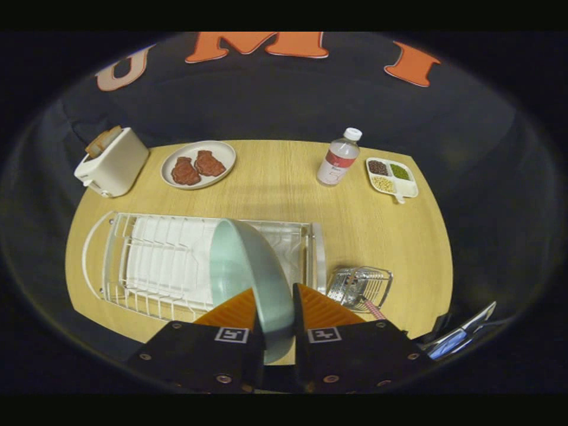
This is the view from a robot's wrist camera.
### how far away is the surface at column 291, row 189 from the camera in this shot
a. 42.0 centimetres
b. 91.6 centimetres
a

### Camera-to-surface at column 423, row 297 range?
a. 31.4 centimetres
b. 55.2 centimetres
c. 17.9 centimetres
a

### Are the camera and the surface at column 313, row 317 less than 20 centimetres apart?
a. No
b. Yes
b

